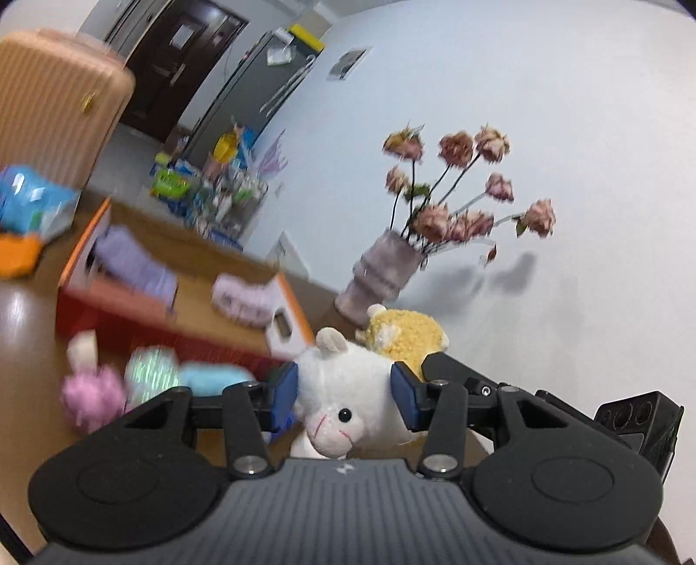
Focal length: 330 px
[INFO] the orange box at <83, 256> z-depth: 26.8 cm
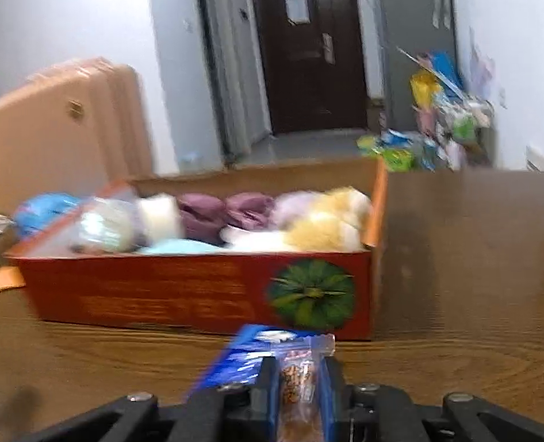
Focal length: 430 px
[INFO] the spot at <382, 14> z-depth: 262.9 cm
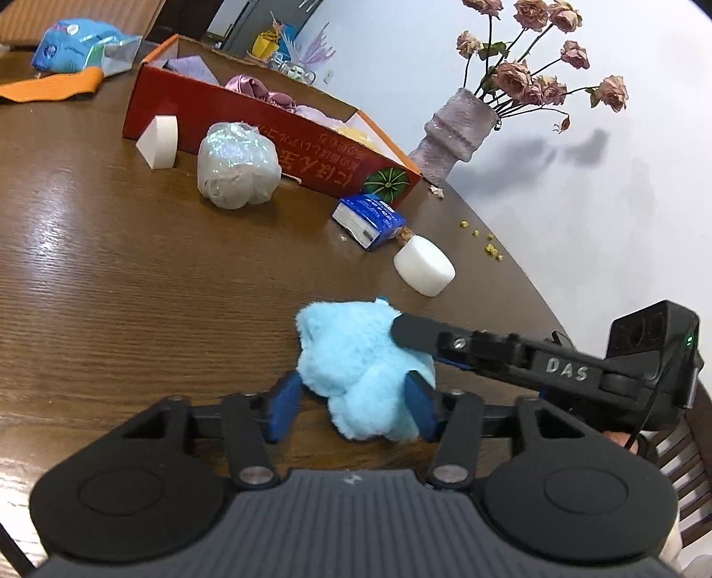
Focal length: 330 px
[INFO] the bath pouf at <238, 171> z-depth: 21.1 cm
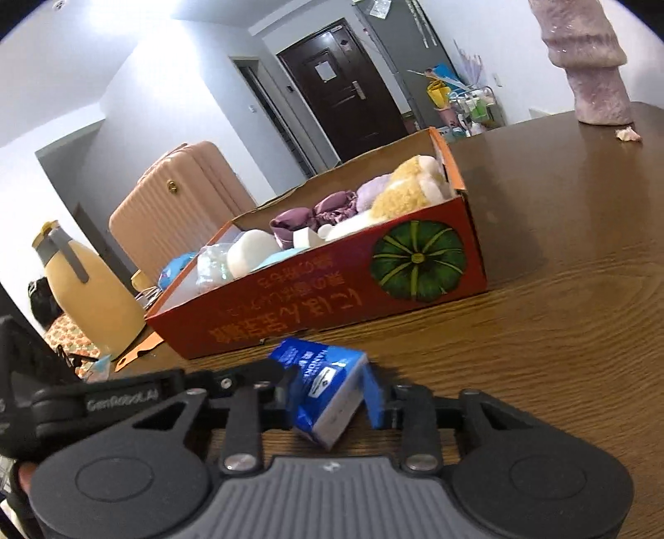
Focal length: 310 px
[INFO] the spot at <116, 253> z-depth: 361.1 cm
